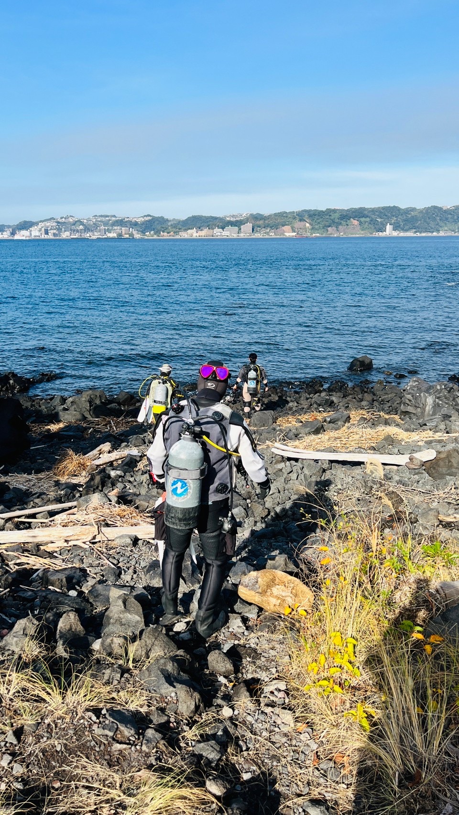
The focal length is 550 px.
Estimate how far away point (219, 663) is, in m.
4.734
